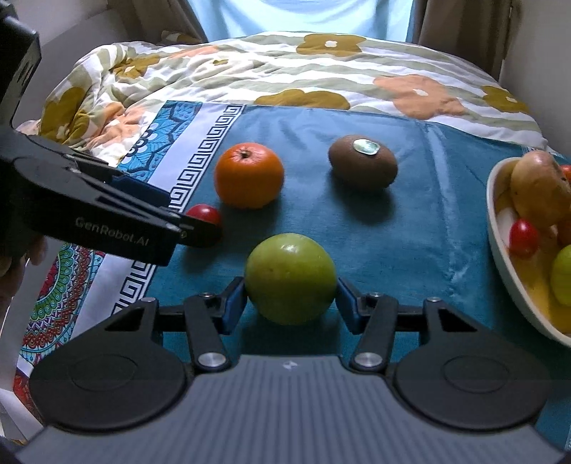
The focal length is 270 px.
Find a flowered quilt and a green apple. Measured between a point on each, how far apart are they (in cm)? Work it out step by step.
Flowered quilt: at (117, 87), depth: about 77.5 cm
Green apple: at (290, 277), depth: about 11.5 cm
Offset across the image: about 84.4 cm
Depth offset = 77.5 - 11.5 = 66.0 cm
Straight-line distance = sqrt(offset across the image^2 + depth offset^2) = sqrt(84.4^2 + 66.0^2) = 107.1 cm
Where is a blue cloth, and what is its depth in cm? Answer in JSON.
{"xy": [415, 242], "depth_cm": 19.3}
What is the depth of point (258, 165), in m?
0.199
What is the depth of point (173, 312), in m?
0.086
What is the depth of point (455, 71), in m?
0.780
